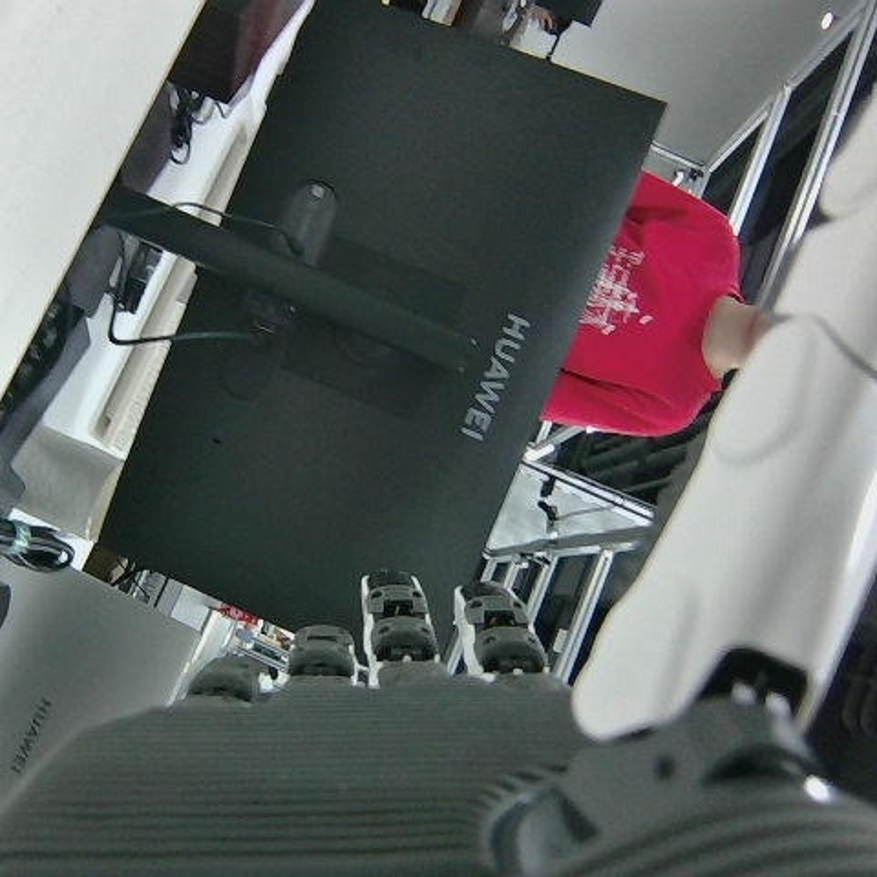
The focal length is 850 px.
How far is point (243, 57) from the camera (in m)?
0.671
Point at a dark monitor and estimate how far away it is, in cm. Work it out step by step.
Pixel: (315, 457)
Opposite edges: (265, 616), (490, 45)
Size in pixels = sqrt((490 - 265)^2 + (616 - 45)^2) = 614 px
True size ≈ 51.1 cm
Distance = focal length * true size / size in pixels = 850 * 51.1 / 614 = 70.7 cm
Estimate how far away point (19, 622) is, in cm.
80.9
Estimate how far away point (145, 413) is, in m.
0.721
